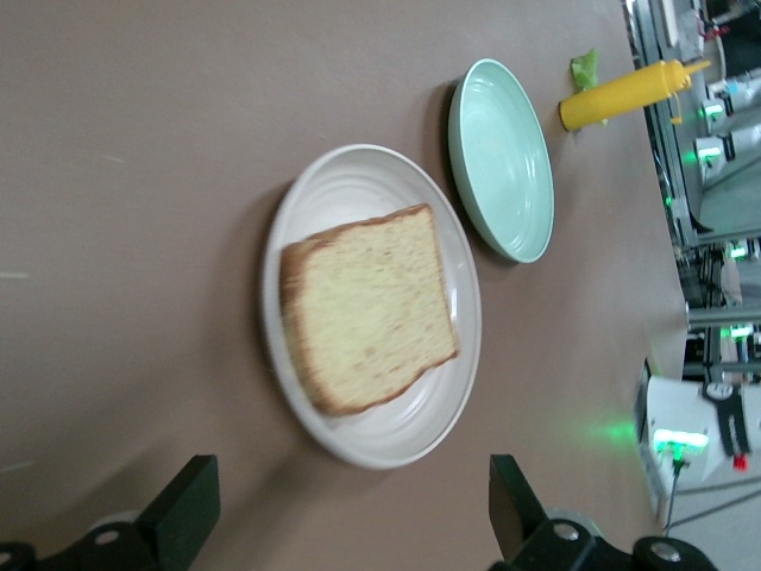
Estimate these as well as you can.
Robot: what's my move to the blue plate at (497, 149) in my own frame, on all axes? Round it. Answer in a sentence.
Using the gripper's own axes, the move from the fingertips to the blue plate at (497, 149) is 13 cm right, 18 cm up and 33 cm forward.
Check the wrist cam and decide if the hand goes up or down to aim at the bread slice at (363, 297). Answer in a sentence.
In the camera picture, the vertical way to aim at the bread slice at (363, 297) is up.
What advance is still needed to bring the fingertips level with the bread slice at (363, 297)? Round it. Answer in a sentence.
The axial distance from the jaws to the bread slice at (363, 297) is 12 cm.
